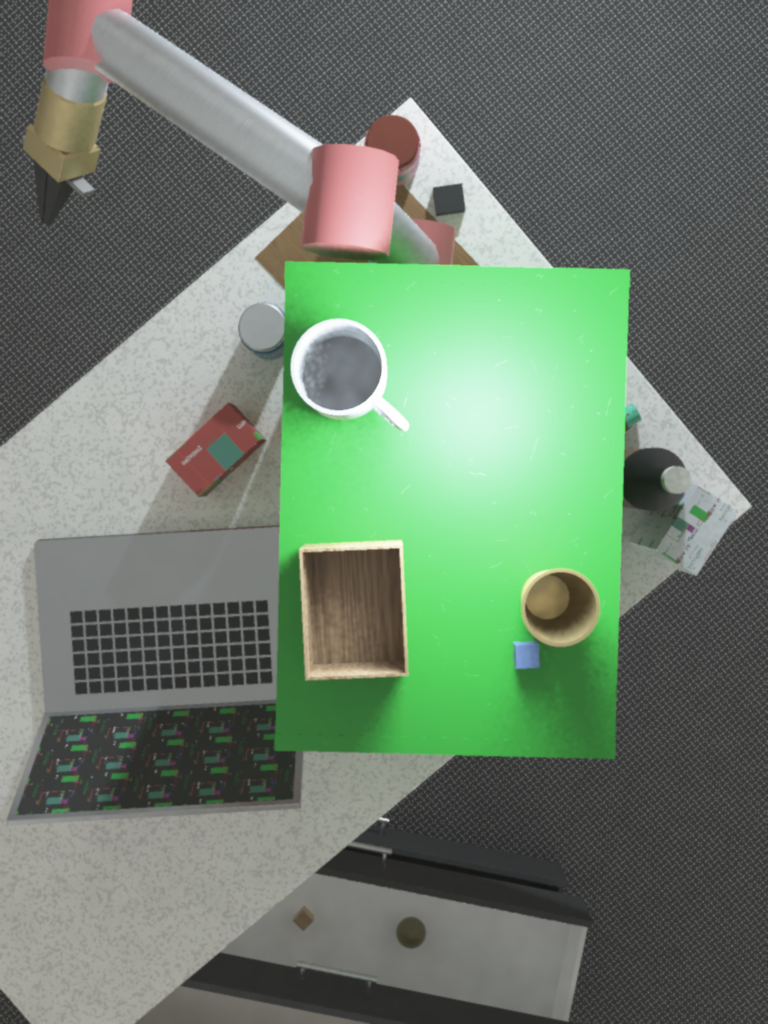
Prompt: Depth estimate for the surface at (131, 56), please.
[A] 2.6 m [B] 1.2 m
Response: B

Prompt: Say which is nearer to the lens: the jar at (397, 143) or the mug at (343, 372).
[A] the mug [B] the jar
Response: A

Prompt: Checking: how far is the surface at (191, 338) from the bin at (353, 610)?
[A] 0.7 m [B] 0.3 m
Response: A

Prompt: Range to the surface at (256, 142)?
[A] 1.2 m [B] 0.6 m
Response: A

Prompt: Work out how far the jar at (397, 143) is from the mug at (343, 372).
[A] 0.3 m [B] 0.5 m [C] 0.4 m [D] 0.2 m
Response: B

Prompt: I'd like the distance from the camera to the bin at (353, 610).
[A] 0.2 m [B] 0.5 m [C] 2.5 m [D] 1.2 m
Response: D

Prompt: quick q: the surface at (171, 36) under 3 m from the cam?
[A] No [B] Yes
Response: B

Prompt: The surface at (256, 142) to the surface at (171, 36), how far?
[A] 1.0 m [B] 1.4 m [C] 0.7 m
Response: B

